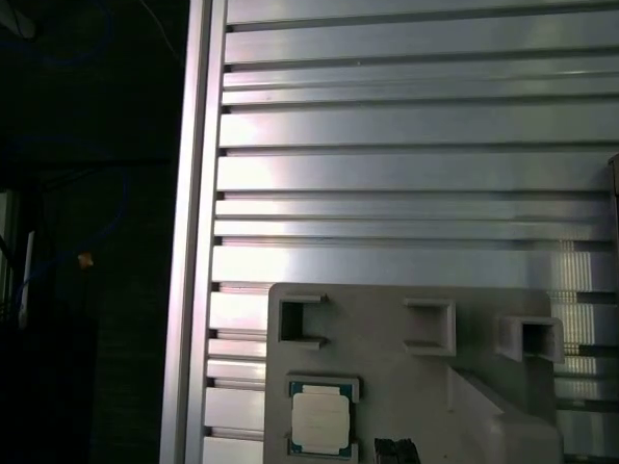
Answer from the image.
the spot at pixel (540, 119) camera range (inches) ... 13.0
farther from camera (the spot at pixel (161, 78) vs the spot at pixel (287, 302)) ... spot at pixel (161, 78)
the spot at pixel (304, 462) distance to camera (inches) ... 12.5
depth at the spot at pixel (178, 449) (inches) ... 13.3
the spot at pixel (597, 96) depth (from camera) (inches) ... 12.9
measured depth of the spot at pixel (396, 93) (inches) ... 13.7
